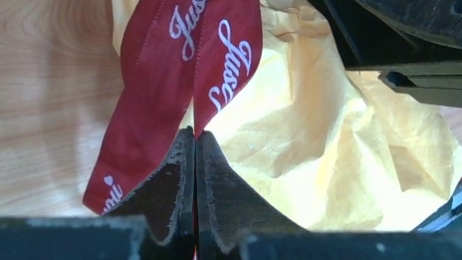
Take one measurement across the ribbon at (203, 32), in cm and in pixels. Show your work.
Real size ≈ 4.7 cm
Edge pixels: (129, 21), (261, 42)
Size in the image = √((261 - 129)² + (42 - 21)²) = 134 px
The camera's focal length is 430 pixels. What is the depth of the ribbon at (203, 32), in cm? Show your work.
Depth = focal length × real size / size in the image = 430 × 4.7 / 134 = 15.1 cm
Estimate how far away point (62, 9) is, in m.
0.188
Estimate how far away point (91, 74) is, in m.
0.197
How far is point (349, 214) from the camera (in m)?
0.168
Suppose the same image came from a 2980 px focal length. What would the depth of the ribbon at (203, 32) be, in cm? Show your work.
Depth = focal length × real size / size in the image = 2980 × 4.7 / 134 = 104.5 cm
